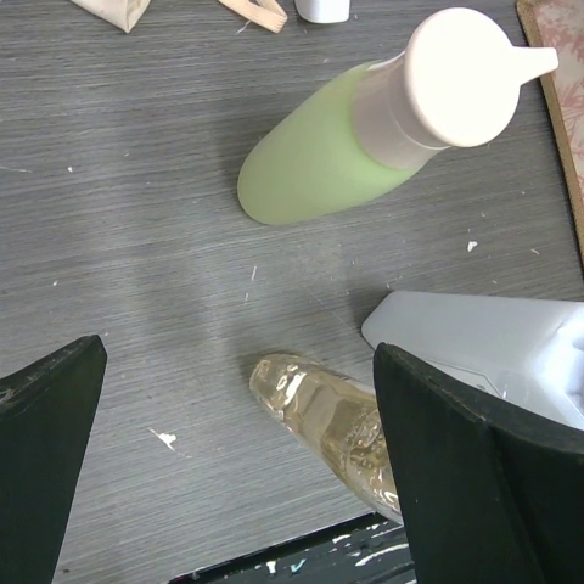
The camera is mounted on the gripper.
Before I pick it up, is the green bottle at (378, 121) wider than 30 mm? yes
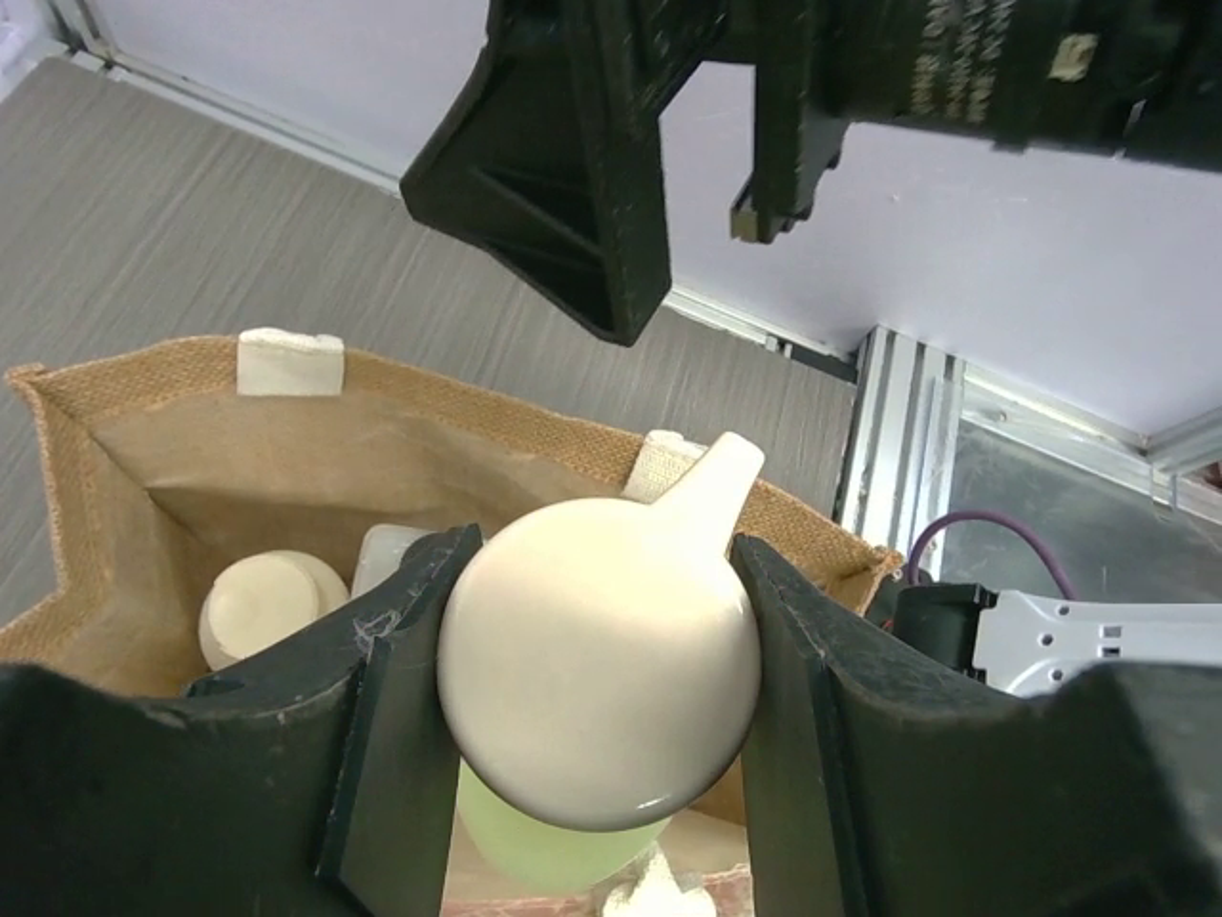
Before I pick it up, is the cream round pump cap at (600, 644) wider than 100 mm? no
